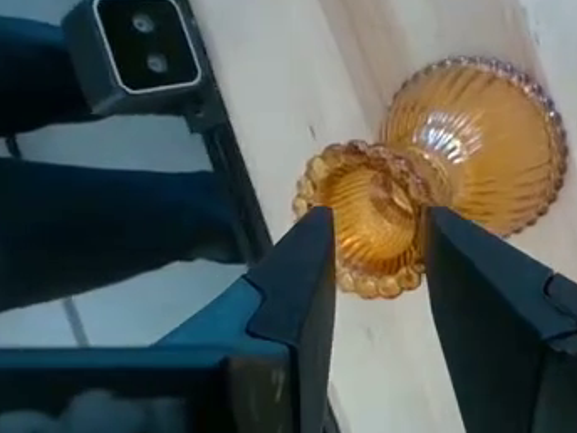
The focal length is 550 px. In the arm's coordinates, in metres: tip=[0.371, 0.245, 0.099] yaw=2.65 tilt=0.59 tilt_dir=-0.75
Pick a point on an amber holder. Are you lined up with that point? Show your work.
Amber holder: at (468, 153)
Spot straight below the gripper: (495, 166)
Error right in the picture ≈ -0.007 m
Error up in the picture ≈ 0.003 m
Picture right, in the arm's axes = (cos(yaw), sin(yaw)) = (cos(2.65), sin(2.65)) = (-0.882, 0.472)
Picture up, in the arm's axes = (-sin(yaw), cos(yaw)) = (-0.472, -0.882)
Move = error right × picture right + error up × picture up = -0.007 × (-0.882, 0.472) + 0.003 × (-0.472, -0.882) = (0.005, -0.006) m
Goal = tip + move = (0.371, 0.245) + (0.005, -0.006) = (0.376, 0.239) m
Distance to move = √(0.005² + (-0.006)²) = 0.008 m
Lined up (within 0.02 m)? 0.008 < 0.02, so yes
